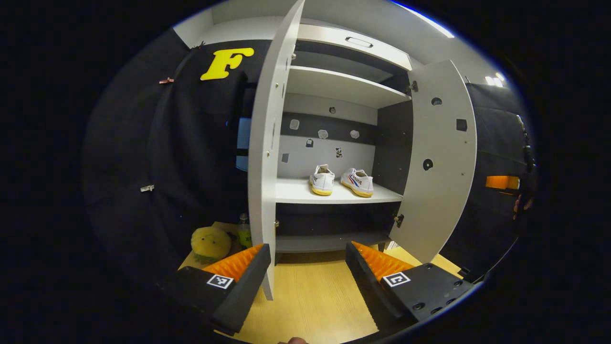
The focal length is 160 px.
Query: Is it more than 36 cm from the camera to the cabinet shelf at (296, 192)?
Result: yes
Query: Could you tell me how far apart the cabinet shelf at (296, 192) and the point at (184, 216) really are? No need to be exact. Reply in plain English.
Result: ~76 cm
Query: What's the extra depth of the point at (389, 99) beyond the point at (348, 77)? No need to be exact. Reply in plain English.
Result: 9 cm, approximately.
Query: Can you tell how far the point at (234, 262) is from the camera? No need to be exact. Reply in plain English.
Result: Its depth is about 9 cm.
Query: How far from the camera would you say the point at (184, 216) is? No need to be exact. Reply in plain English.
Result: That's 67 cm.
